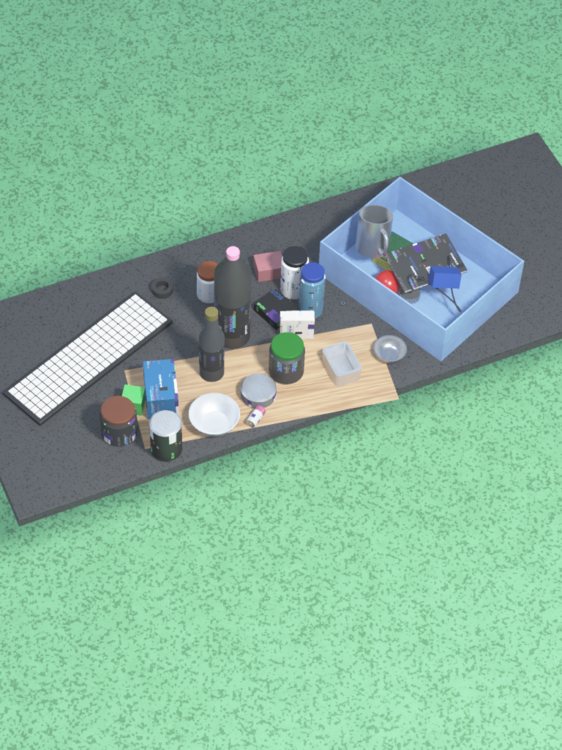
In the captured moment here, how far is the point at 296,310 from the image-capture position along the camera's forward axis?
4768 mm

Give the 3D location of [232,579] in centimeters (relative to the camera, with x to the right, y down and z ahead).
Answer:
(-13.1, 54.9, 523.4)

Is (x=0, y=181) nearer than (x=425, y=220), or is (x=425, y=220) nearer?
(x=425, y=220)

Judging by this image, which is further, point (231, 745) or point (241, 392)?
point (231, 745)

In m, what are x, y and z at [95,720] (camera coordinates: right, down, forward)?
(-0.474, 0.881, 4.974)

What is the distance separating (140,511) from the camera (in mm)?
5357

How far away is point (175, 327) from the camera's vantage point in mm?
4754

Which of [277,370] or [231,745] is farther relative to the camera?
[231,745]

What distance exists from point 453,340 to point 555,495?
909 millimetres

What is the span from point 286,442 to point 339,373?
0.862 m

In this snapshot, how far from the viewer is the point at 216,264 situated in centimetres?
474.7

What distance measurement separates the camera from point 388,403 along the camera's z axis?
5.600m

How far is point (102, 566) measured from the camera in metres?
5.248

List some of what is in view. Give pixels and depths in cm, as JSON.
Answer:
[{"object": "book", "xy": [422, 261], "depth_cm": 477.3}, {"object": "block", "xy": [444, 277], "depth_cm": 470.0}]

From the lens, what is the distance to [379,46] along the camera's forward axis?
6481mm

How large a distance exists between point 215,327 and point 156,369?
0.183 metres

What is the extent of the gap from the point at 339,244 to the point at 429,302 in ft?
0.886

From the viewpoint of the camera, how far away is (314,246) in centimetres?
492.1
